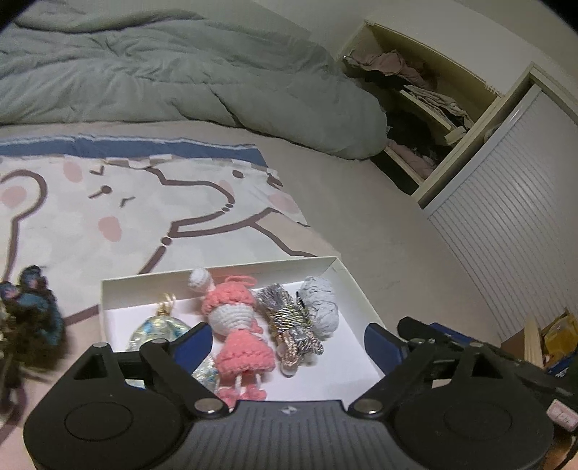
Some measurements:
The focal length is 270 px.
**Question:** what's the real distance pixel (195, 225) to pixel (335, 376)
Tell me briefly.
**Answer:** The distance is about 27.4 centimetres.

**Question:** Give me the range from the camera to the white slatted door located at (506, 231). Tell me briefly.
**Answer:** It's roughly 74.2 centimetres from the lens.

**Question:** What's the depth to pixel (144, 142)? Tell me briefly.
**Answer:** Approximately 42.3 centimetres.

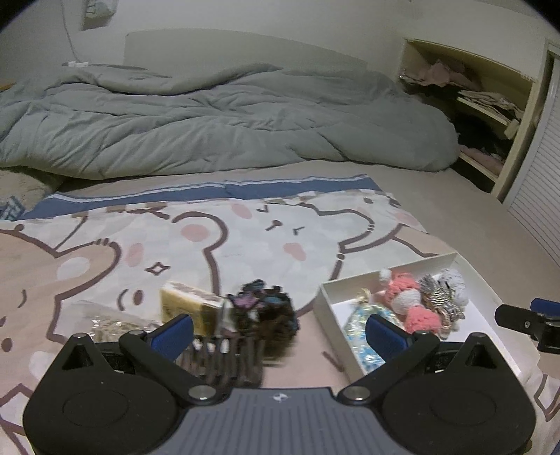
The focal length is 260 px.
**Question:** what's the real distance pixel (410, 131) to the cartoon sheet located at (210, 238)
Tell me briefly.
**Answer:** The distance is about 92.7 centimetres.

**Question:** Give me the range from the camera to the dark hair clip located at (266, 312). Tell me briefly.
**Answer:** It's roughly 26.5 centimetres from the lens.

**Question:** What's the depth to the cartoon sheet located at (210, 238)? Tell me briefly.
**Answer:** Approximately 41.3 centimetres.

